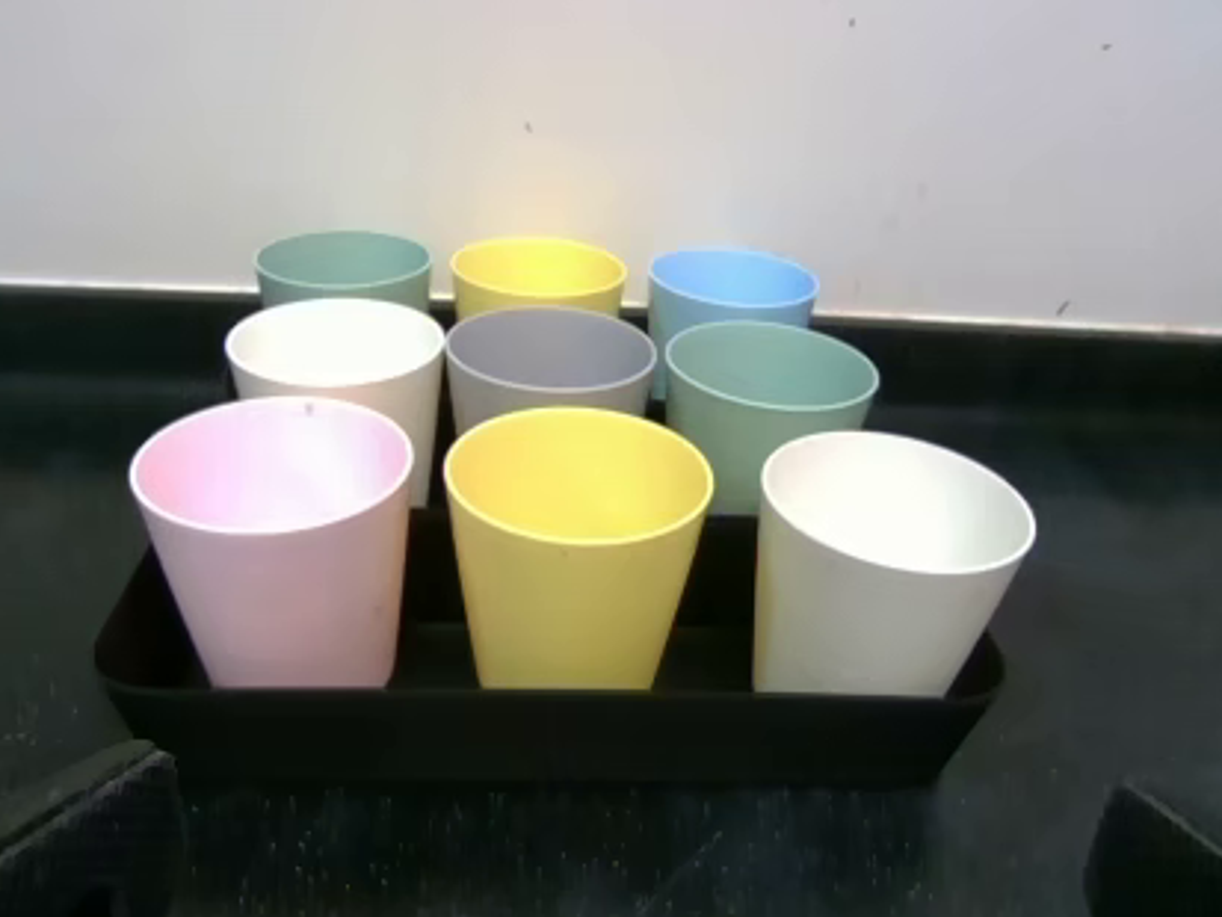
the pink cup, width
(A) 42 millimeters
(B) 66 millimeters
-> (B) 66 millimeters
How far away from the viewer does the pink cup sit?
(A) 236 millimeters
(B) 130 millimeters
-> (A) 236 millimeters
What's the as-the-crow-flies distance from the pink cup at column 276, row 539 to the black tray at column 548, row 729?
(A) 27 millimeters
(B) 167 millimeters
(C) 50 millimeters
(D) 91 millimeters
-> (D) 91 millimeters
